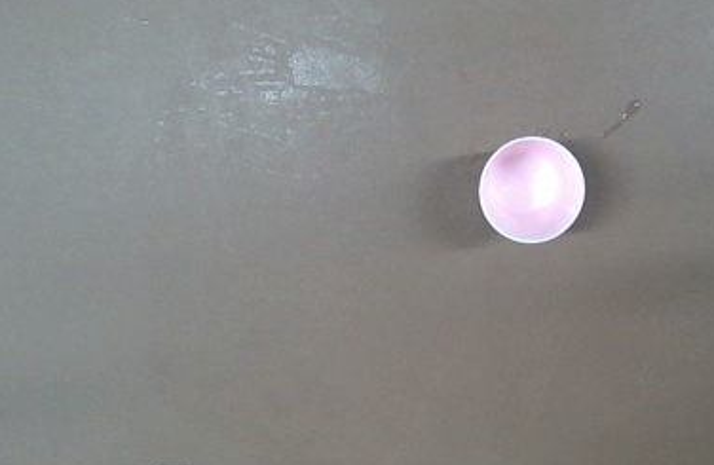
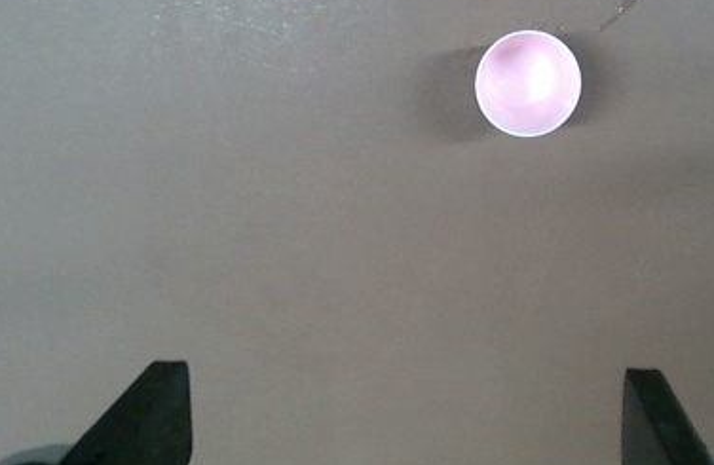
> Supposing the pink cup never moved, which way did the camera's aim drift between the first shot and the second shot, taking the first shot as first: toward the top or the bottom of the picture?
The bottom.
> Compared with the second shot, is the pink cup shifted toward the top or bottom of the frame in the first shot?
Bottom.
